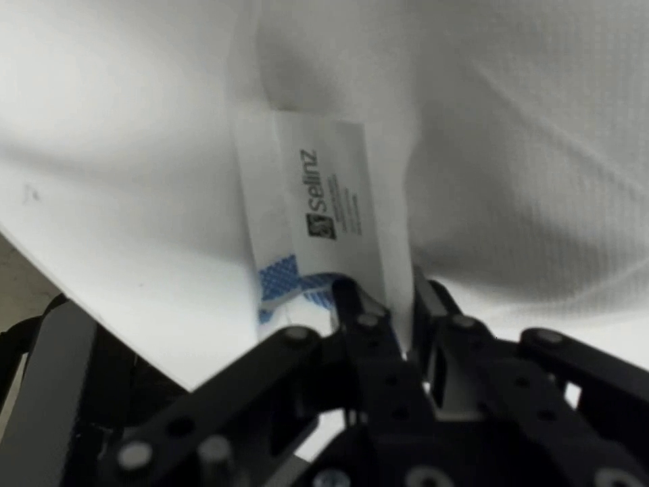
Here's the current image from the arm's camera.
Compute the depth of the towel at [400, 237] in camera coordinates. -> 5.7 inches
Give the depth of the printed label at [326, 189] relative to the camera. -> 5.7 inches
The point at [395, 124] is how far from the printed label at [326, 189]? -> 1.1 inches
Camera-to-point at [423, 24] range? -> 5.3 inches
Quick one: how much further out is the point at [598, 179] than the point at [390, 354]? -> 1.6 inches
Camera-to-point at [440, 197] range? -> 6.5 inches
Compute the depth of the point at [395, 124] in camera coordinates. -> 5.9 inches
